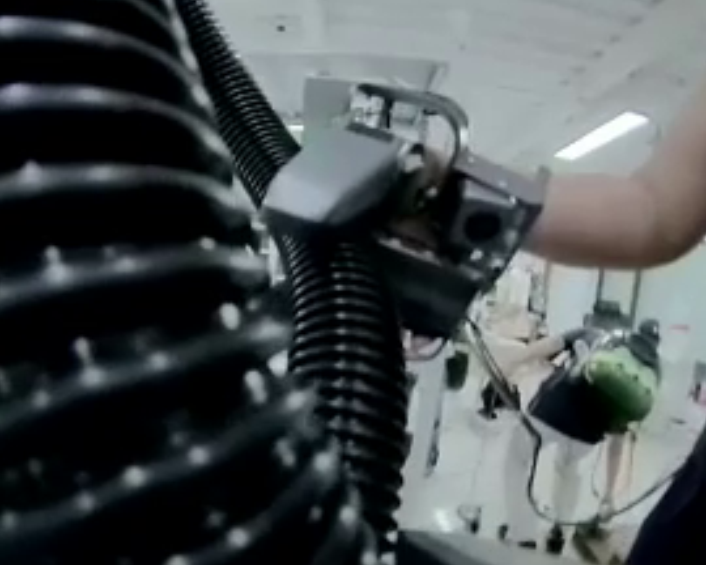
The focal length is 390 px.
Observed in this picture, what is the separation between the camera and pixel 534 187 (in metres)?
0.210

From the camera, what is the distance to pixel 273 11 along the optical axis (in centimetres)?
237.8

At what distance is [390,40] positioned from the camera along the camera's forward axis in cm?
269.6

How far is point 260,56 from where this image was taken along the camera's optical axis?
108.7 centimetres

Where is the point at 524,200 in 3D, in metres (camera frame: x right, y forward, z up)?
(0.086, 0.197, 0.042)

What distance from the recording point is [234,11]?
2.354 metres

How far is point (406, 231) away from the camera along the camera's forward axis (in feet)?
0.708

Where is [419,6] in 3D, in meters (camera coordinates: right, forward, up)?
(0.458, 2.289, 1.724)

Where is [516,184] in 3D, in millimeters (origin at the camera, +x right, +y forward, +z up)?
(86, 206, 52)

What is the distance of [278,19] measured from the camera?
2470mm

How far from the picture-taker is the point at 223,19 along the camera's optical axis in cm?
244.3

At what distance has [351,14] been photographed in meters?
2.409
